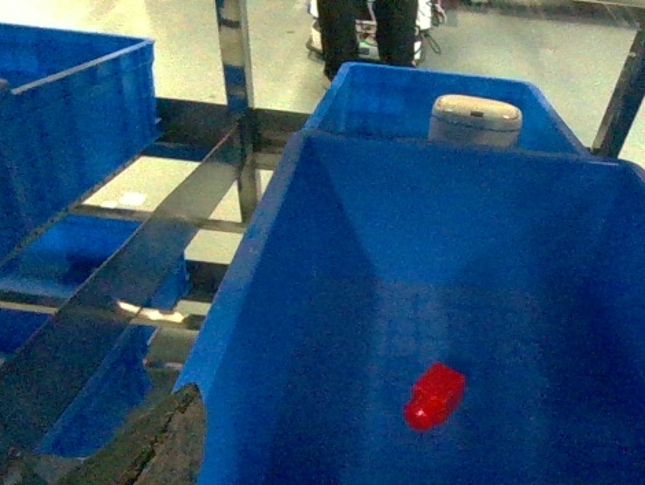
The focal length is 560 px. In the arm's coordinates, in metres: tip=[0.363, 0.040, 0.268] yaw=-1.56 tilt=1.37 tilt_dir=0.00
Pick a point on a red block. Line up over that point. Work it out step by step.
Red block: pixel (434, 397)
Spot straight below the gripper: below the image
Offset right in the image ≈ 0.049 m
Offset up in the image ≈ 0.222 m
Image right, in the arm's axes = (cos(yaw), sin(yaw)) = (cos(-1.56), sin(-1.56)) = (0.011, -1.000)
Image up, in the arm's axes = (-sin(yaw), cos(yaw)) = (1.000, 0.011)
Move = offset right * image right + offset up * image up = 0.049 * (0.011, -1.000) + 0.222 * (1.000, 0.011) = (0.223, -0.047) m
New position = tip + move = (0.363, 0.040) + (0.223, -0.047) = (0.586, -0.007) m
Length of the move = sqrt(0.223^2 + (-0.047)^2) = 0.228 m
Lined up to begin with (within 0.02 m)? 0.228 >= 0.02, so no
